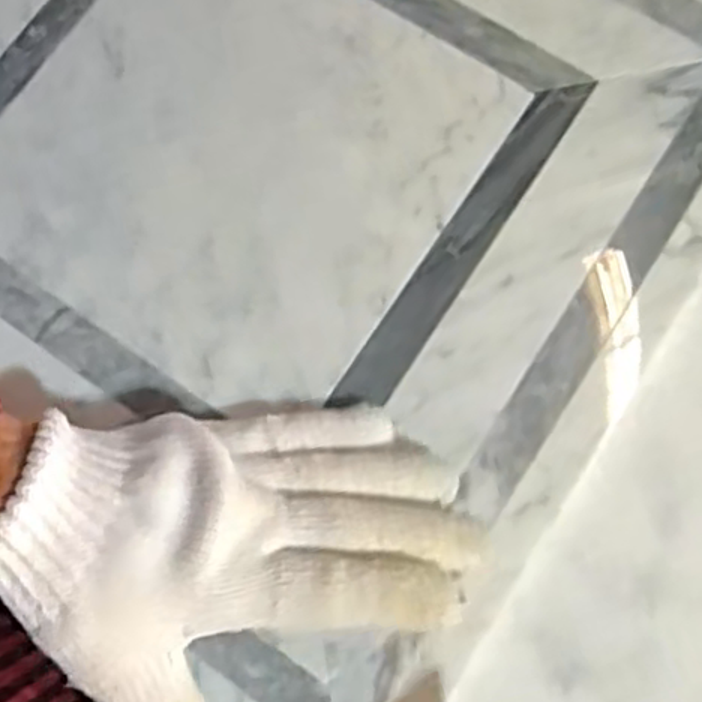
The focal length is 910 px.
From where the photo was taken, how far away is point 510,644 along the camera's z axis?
1.214 feet

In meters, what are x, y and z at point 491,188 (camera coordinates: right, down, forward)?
(0.060, -0.072, 0.399)

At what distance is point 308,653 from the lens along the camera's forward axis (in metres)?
0.360

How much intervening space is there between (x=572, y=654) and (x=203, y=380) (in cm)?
18.0

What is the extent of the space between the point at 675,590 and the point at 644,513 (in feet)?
0.100

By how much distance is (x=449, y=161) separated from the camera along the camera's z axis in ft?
1.315

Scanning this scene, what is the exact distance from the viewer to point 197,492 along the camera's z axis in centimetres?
31.7

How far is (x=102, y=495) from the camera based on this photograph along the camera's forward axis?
0.312m

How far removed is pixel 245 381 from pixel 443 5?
0.197m

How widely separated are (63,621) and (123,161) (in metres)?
0.199

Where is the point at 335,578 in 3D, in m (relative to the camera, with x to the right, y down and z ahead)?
(-0.007, 0.075, 0.314)

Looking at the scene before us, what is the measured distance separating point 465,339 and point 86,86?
20.7 cm

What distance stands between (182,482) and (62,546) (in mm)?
45

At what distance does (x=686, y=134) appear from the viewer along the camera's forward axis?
40.6cm

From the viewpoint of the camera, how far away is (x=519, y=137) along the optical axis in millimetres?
403

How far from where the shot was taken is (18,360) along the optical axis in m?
0.378

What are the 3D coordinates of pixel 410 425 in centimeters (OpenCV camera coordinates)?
(2.2, 2.9, 37.3)

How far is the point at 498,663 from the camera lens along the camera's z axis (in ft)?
1.209
